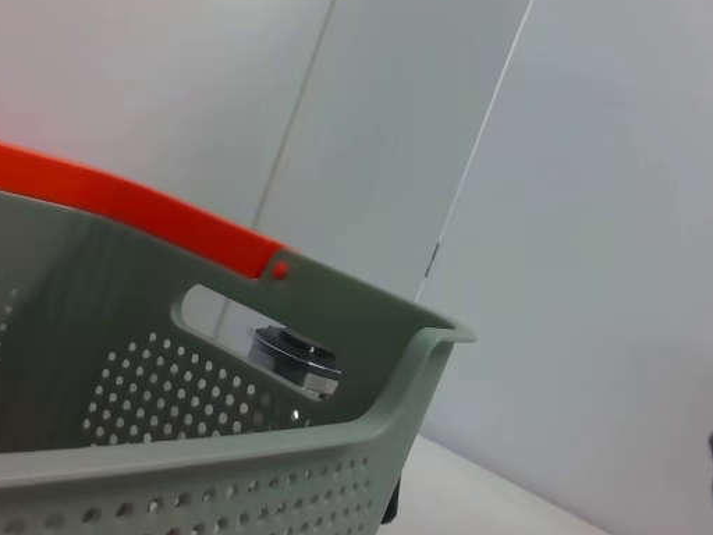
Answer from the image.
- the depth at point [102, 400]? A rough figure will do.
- About 472 millimeters
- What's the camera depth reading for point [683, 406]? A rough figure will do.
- About 878 millimeters
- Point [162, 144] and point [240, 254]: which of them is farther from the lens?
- Point [162, 144]
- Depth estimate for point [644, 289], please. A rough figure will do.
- About 901 millimeters
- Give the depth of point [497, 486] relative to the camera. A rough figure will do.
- About 890 millimeters
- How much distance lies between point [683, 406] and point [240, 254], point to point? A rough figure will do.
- About 600 millimeters
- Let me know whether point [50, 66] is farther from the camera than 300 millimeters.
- Yep
